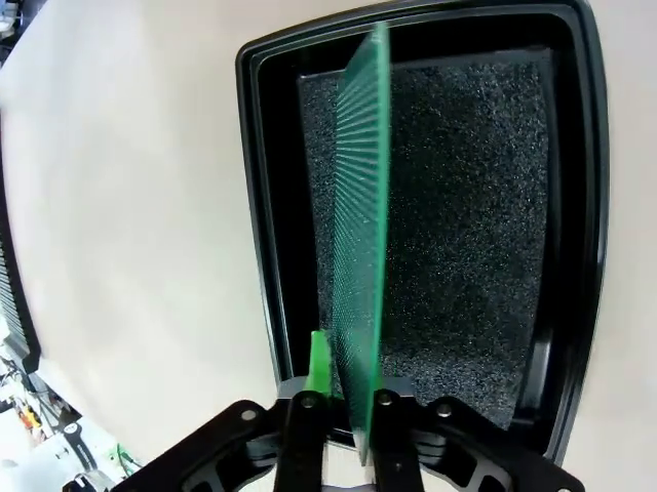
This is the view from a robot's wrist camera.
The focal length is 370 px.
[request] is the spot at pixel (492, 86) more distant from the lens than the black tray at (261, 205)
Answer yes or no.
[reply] No
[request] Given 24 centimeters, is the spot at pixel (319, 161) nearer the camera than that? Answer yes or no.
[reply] Yes
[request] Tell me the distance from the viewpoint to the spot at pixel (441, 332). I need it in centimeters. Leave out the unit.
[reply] 14.9
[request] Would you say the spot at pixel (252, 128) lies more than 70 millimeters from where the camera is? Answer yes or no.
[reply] Yes
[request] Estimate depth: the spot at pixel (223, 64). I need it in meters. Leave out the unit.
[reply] 0.177
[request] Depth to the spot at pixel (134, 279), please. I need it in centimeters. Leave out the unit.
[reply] 26.4
